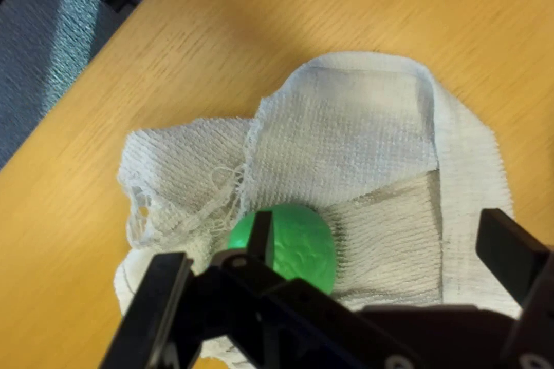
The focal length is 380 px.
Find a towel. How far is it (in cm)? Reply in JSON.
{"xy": [362, 144], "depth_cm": 28.7}
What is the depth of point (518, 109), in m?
0.286
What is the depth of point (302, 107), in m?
0.283
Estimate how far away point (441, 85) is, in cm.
27.7
